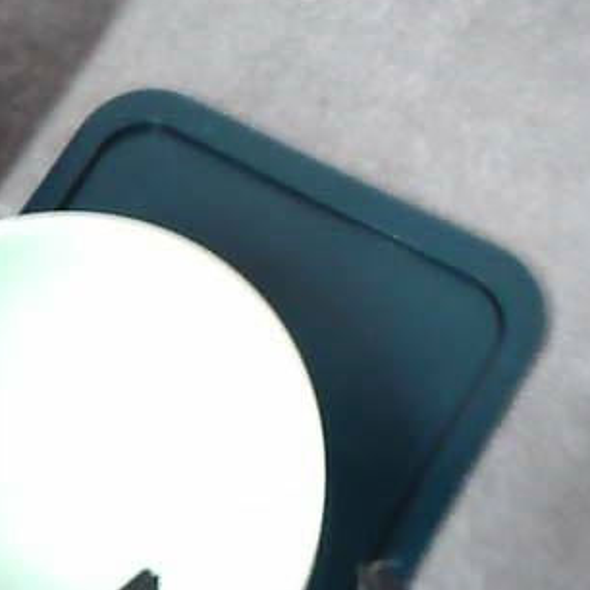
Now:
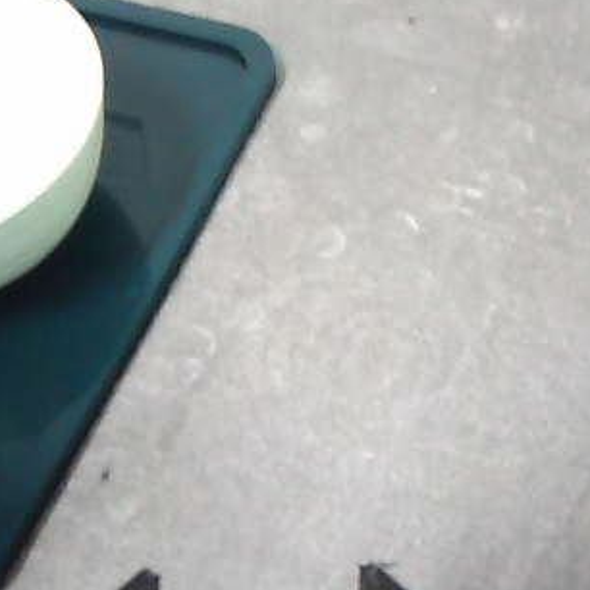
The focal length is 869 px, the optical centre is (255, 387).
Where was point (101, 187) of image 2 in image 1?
hidden
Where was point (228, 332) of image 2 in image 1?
out of view
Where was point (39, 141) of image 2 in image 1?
[219, 444]
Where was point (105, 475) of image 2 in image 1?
out of view
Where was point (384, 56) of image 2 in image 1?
out of view
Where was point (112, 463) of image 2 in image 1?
out of view
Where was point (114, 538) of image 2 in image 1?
out of view
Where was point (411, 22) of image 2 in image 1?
out of view
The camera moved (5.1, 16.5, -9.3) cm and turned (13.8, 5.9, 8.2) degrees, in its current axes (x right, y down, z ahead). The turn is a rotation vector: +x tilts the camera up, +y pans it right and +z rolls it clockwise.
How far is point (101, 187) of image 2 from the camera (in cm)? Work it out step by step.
Match in image 1: hidden, so can't triangulate
Depth by eye ≈ 33.1 cm
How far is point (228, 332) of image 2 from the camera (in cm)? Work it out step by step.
Match in image 1: out of view, so can't triangulate
Depth by eye ≈ 30.0 cm
